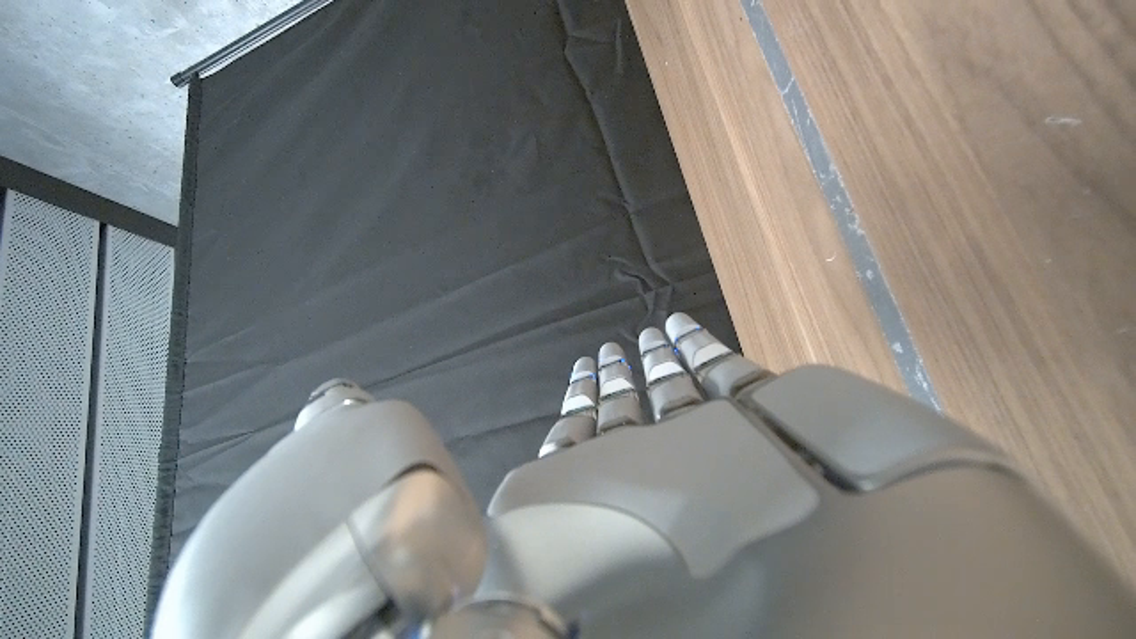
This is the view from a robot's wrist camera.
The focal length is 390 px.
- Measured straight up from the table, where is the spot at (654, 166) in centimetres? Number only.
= 3.1
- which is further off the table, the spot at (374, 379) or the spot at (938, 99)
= spot at (374, 379)
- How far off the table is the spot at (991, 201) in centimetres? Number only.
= 0.0
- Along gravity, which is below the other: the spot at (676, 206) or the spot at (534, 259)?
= spot at (676, 206)
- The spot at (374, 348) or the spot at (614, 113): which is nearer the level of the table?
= spot at (614, 113)
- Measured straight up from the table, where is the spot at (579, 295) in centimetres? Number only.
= 17.5
